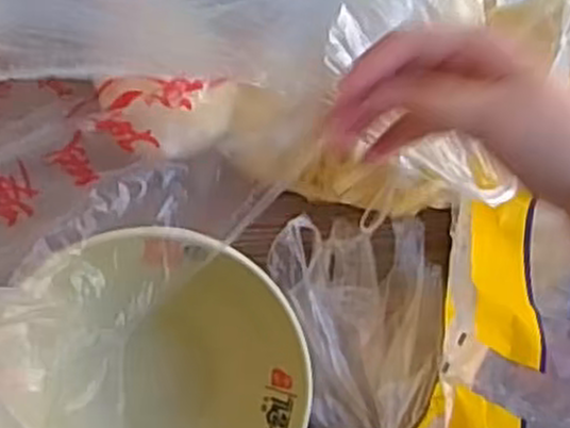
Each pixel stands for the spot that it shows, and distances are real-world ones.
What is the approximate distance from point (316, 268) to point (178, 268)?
13.5cm

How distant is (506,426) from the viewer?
574 mm

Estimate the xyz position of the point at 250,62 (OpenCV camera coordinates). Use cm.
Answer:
(-2.2, -10.2, 58.7)

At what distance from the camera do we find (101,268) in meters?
0.550

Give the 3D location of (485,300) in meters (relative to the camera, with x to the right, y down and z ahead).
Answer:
(0.142, 0.062, 0.573)

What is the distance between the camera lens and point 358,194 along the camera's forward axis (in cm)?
63.2

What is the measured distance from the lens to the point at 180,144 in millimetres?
623

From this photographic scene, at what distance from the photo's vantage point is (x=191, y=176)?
637mm

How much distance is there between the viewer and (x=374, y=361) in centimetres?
63.6

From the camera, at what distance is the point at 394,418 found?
0.620 m

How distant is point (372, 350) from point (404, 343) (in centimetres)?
2.6

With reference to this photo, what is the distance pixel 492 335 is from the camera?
22.61 inches

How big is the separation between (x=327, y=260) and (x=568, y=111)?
34.3 cm

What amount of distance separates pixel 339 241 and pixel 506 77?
1.091 ft

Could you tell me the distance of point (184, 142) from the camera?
0.624 meters

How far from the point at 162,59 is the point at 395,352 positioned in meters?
0.274

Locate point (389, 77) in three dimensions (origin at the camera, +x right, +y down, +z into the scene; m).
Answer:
(0.046, -0.057, 0.360)
